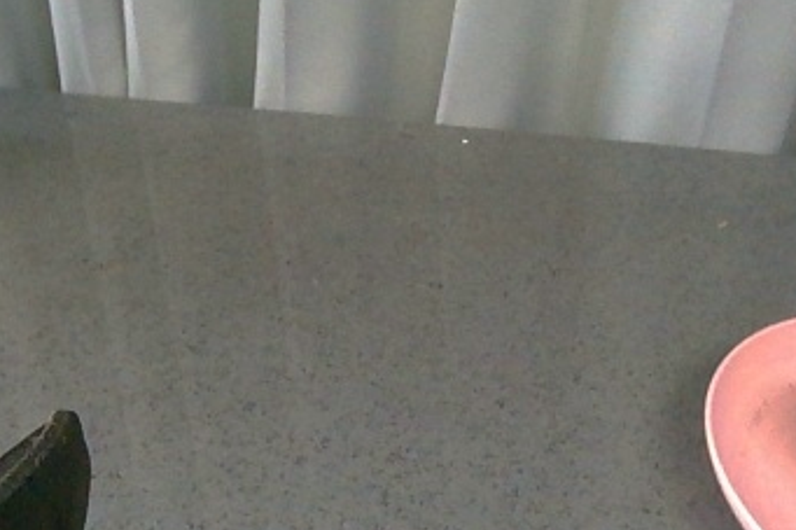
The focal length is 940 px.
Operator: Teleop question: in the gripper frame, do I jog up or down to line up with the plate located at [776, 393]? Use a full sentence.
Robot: In the gripper's own frame, the vertical direction toward the plate located at [776, 393] is down.
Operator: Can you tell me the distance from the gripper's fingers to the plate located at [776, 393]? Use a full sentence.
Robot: The plate located at [776, 393] sits 40.9 cm from the gripper's fingertips.
